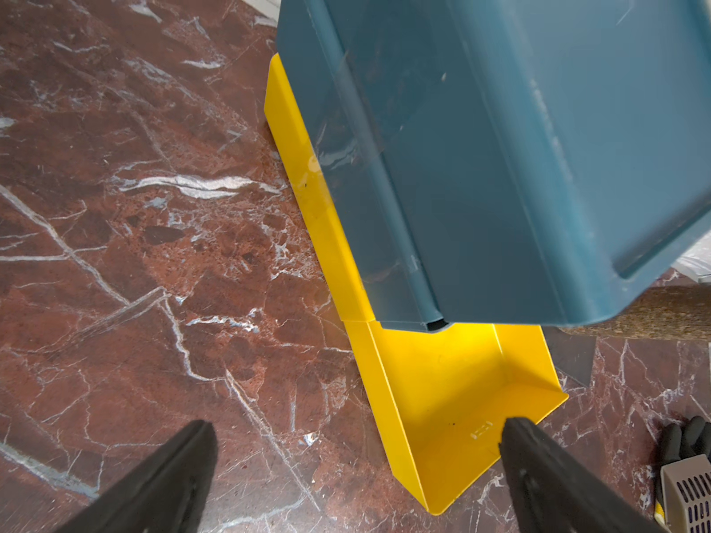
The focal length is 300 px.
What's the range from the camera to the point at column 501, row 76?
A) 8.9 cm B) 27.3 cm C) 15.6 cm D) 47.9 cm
A

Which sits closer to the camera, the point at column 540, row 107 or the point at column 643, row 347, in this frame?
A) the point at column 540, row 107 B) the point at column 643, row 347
A

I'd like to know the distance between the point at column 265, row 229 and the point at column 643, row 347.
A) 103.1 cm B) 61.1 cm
B

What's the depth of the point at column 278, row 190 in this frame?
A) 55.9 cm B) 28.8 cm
B

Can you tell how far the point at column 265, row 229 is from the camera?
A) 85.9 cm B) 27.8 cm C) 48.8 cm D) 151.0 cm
B

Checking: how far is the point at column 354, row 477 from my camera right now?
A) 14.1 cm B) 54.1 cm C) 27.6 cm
C

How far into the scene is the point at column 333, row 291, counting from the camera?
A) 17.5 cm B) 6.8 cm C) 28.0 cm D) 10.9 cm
C

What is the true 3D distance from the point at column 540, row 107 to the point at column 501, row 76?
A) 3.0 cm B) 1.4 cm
B

